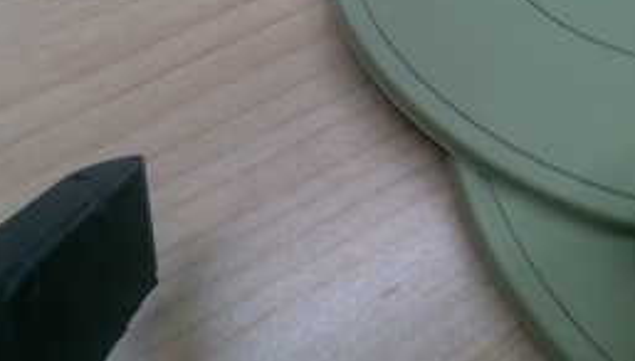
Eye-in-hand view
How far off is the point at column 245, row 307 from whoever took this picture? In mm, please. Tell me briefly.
The camera is separated from the point at column 245, row 307 by 109 millimeters.

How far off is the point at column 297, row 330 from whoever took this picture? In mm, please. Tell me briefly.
The camera is separated from the point at column 297, row 330 by 107 millimeters.

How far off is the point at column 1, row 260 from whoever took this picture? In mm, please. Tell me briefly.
The camera is separated from the point at column 1, row 260 by 64 millimeters.

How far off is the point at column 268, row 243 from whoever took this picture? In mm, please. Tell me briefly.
The camera is separated from the point at column 268, row 243 by 115 millimeters.

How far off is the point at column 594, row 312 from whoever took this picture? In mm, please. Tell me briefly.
The camera is separated from the point at column 594, row 312 by 96 millimeters.

